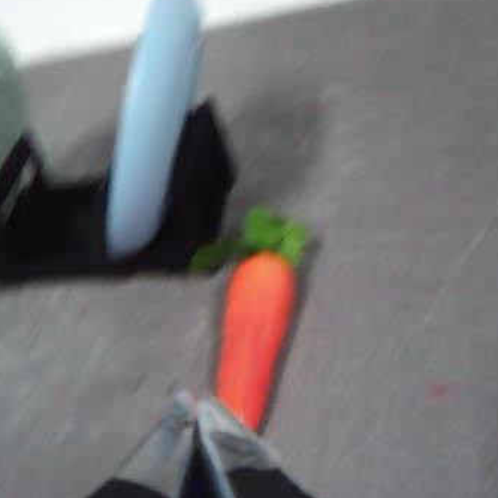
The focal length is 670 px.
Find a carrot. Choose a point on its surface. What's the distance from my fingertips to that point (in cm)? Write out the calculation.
Where the fingertips would meet: at (196, 416), depth ≈ 13.4 cm
Carrot: at (260, 296), depth ≈ 41.3 cm
Forward = object depth - fingertip depth = 41.3 - 13.4 = 27.9 cm
Right of the fingertips ≈ 3.9 cm
Down from the fingertips ≈ -2.0 cm
Total distance = √(forward² + right² + down²) = √(27.9² + 3.9² + (-2.0)²) = 28.2 cm
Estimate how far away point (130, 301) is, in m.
0.494
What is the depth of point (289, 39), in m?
0.694
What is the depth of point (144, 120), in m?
0.383
